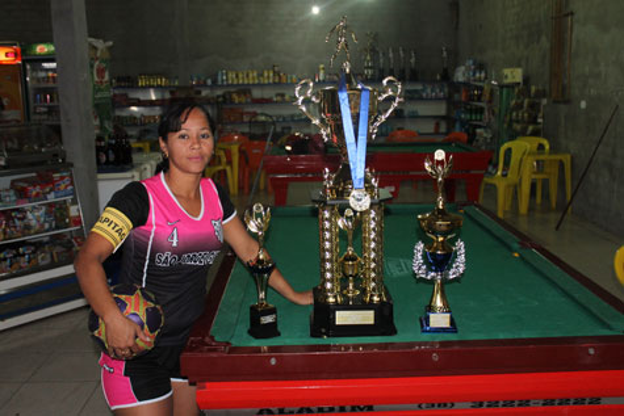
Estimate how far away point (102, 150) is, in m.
5.45
